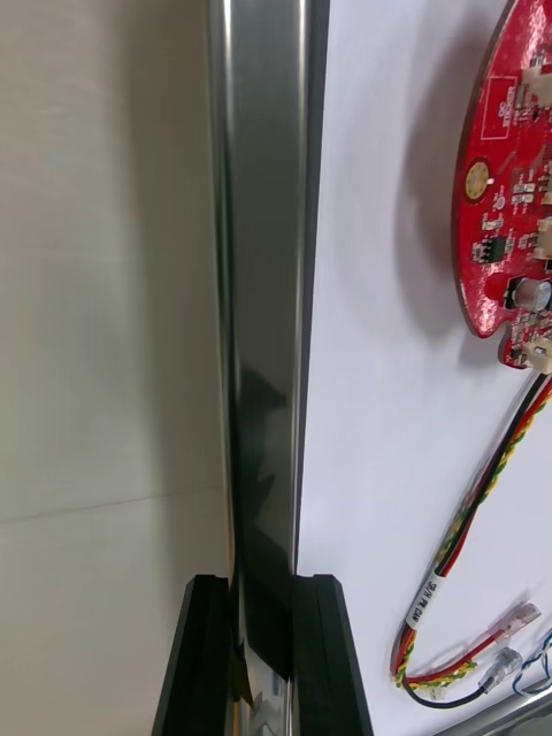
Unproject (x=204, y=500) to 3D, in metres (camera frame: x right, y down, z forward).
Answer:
(-0.019, 0.041, 0.140)

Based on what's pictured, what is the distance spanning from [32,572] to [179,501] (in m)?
0.05

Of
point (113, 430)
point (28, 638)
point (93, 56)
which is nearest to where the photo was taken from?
point (93, 56)

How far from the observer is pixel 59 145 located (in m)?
0.09

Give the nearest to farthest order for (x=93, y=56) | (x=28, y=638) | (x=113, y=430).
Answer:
(x=93, y=56) → (x=113, y=430) → (x=28, y=638)

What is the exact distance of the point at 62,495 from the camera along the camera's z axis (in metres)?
0.13

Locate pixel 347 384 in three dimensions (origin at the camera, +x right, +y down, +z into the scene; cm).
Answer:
(2.5, 0.5, 13.8)

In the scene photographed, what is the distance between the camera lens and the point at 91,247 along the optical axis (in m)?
0.10

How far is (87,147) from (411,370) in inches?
4.20

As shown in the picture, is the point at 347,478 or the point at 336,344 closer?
the point at 336,344

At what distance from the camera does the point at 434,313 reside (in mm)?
136

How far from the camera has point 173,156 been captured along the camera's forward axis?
0.328 ft

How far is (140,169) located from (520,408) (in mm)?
147

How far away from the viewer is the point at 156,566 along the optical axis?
14.6 centimetres

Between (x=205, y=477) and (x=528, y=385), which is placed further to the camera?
(x=528, y=385)

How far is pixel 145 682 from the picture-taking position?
0.548 ft

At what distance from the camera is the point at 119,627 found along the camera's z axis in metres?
0.15

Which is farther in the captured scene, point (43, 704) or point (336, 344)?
point (43, 704)

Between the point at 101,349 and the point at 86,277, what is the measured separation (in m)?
0.02

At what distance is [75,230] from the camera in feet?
0.33

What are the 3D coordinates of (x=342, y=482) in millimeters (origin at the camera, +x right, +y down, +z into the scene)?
(26, 39, 154)

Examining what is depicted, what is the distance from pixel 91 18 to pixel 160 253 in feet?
0.15

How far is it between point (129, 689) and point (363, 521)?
0.351 feet
